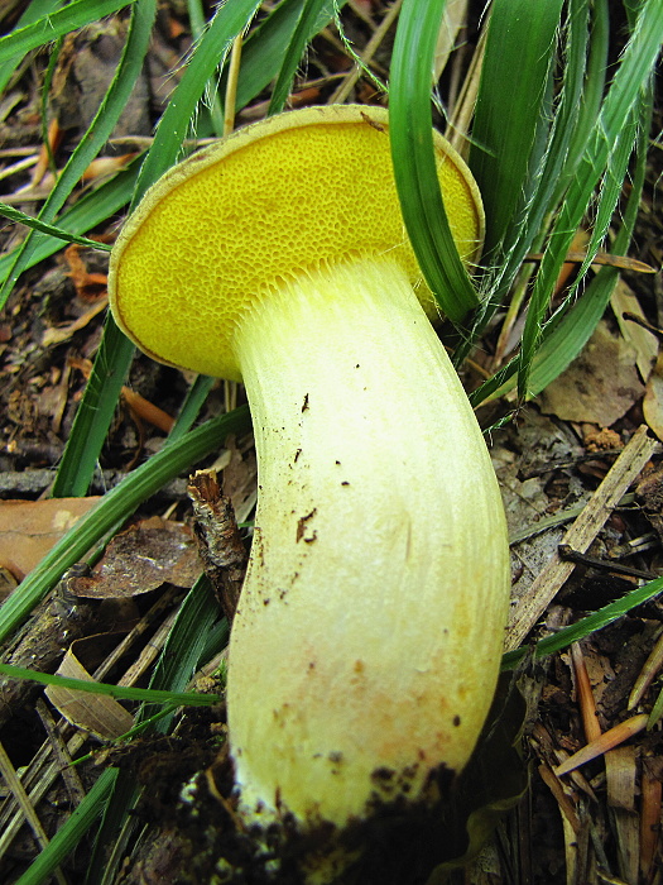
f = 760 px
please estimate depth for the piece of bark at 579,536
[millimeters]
I'd say 120 mm.

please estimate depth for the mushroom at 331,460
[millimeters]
I'd say 99 mm.

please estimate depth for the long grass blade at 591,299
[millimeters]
I'd say 133 mm.

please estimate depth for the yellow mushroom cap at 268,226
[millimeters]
I'd say 105 mm.

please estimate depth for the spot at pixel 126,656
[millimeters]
I'd say 122 mm.

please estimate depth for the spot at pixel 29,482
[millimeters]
I'd say 142 mm.

